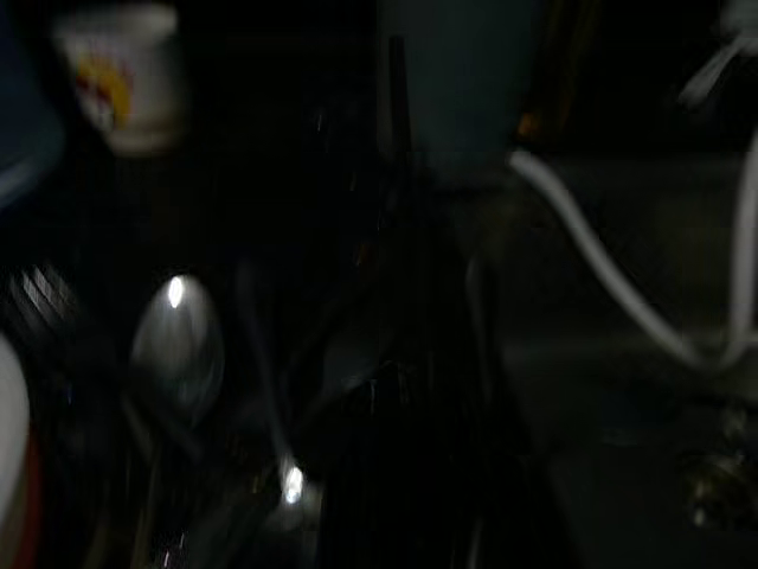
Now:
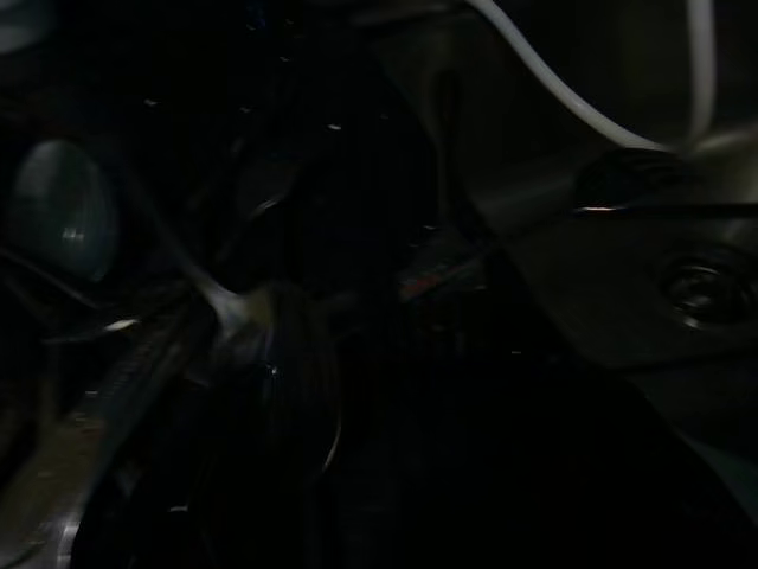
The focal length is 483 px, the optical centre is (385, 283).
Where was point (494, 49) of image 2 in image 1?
[550, 218]
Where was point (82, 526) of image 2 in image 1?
on the gripper
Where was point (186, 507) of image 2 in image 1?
on the gripper
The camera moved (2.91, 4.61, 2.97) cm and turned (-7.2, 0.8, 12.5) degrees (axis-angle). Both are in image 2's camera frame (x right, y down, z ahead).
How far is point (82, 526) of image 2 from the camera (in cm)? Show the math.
Match in image 1: it moves with the camera, so can't triangulate
Estimated depth ≈ 8.4 cm
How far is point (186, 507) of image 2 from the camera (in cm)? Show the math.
Match in image 1: it moves with the camera, so can't triangulate
Estimated depth ≈ 6.2 cm
